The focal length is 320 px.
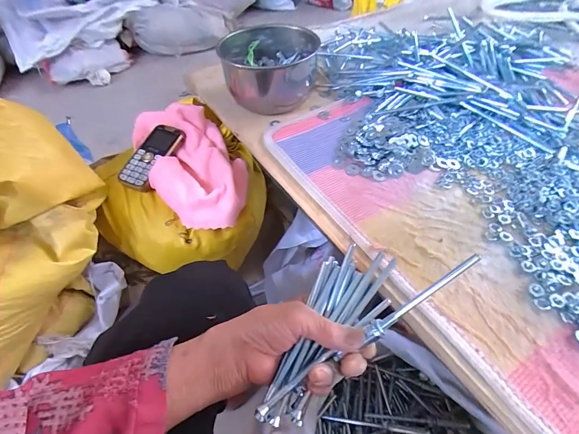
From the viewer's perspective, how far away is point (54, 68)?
4.804 ft

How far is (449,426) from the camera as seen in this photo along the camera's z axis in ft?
1.46

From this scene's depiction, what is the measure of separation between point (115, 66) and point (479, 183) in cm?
171.1

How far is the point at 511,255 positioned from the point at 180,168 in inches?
18.50

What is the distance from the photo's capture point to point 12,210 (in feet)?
1.44

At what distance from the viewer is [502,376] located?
0.908 ft

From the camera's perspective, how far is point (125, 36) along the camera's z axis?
1531 mm

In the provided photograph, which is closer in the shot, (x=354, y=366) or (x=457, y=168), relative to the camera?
(x=354, y=366)

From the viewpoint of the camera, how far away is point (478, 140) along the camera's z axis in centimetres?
47.2

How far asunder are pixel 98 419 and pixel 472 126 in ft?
1.90

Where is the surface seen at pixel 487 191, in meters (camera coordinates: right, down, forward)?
(0.257, -0.033, 0.418)

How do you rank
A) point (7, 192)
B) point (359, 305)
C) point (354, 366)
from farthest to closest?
1. point (7, 192)
2. point (359, 305)
3. point (354, 366)

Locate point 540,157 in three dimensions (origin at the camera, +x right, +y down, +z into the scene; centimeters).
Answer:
(34.7, -8.2, 44.5)

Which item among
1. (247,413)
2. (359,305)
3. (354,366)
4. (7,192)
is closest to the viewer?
(354,366)

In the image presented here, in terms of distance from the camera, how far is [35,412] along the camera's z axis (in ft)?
0.88

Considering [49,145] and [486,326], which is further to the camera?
[49,145]

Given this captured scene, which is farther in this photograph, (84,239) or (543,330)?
(84,239)

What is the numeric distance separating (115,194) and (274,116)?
0.950ft

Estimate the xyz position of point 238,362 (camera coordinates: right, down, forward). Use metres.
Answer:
(-0.044, 0.126, 0.280)

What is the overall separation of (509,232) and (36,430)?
19.60 inches

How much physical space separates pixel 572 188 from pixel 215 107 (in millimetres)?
534

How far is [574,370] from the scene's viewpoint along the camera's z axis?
0.918 feet

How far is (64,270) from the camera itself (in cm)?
43.2
